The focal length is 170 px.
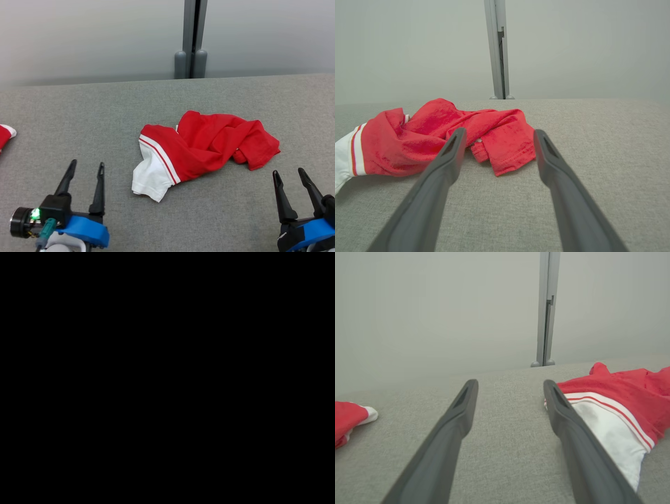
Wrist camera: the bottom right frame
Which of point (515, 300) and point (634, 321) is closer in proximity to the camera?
point (515, 300)

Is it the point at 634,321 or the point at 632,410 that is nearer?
the point at 632,410

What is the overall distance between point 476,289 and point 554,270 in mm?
276

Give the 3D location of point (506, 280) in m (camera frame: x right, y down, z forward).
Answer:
(0.015, -0.332, 0.570)

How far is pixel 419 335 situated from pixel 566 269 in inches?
22.92

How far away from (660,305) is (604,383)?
0.76m

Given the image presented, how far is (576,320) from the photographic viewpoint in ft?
2.17

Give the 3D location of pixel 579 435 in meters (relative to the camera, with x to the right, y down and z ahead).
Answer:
(0.030, 0.023, 0.066)

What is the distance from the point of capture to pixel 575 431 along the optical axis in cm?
6.8

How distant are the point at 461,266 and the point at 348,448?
0.55m

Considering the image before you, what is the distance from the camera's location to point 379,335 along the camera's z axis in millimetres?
630

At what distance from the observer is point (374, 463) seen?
225mm

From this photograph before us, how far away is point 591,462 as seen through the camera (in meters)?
0.06

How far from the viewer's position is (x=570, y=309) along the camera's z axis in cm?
63.8

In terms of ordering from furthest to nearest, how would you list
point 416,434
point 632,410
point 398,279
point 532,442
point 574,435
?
point 398,279
point 416,434
point 532,442
point 632,410
point 574,435

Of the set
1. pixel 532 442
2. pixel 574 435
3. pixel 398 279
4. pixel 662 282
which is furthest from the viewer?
pixel 662 282

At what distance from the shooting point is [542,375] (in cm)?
38.8

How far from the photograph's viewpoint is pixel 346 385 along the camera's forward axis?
0.72m

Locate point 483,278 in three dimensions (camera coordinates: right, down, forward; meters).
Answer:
(-0.066, -0.332, 0.563)

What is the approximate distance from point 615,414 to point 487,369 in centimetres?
59.0

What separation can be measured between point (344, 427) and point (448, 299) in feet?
1.58

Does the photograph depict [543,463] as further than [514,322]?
No

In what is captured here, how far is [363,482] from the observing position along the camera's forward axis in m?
0.20
